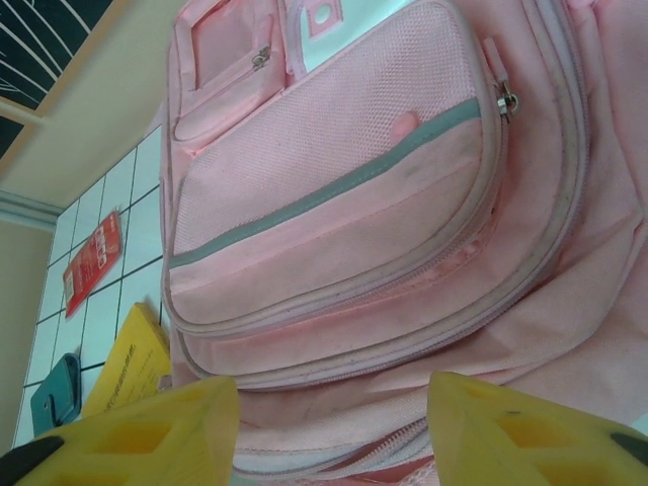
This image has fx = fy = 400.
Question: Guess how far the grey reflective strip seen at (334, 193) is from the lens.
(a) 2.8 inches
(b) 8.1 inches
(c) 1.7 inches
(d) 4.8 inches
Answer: (b)

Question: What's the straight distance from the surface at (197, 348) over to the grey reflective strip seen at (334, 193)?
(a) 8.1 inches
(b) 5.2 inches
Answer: (b)

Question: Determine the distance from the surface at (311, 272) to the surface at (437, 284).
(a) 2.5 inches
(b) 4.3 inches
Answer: (a)

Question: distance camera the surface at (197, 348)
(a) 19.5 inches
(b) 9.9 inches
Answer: (b)

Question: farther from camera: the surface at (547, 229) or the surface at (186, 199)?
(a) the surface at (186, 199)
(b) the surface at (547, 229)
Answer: (a)

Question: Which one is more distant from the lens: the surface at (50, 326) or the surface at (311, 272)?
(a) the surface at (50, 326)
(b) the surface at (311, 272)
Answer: (a)

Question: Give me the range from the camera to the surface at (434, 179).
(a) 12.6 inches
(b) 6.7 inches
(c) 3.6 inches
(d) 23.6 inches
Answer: (b)

